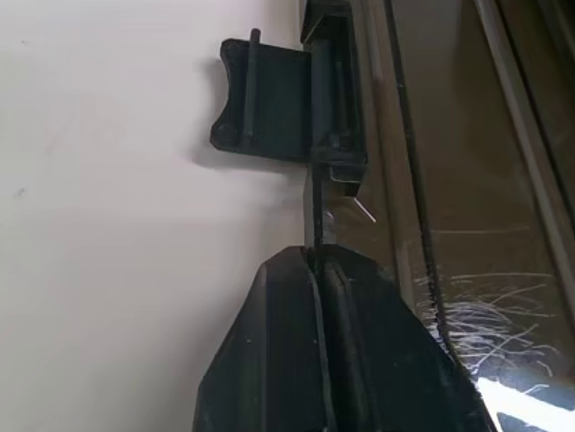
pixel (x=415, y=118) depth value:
127 mm
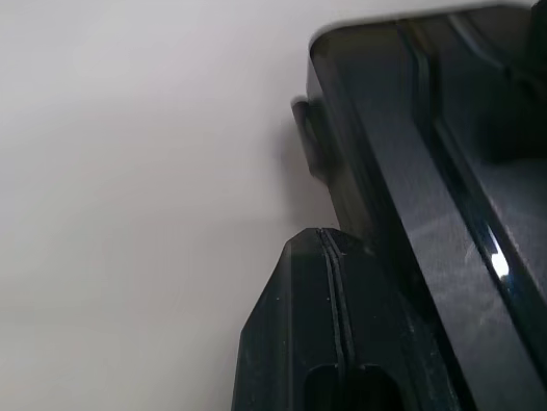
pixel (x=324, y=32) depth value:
119 mm
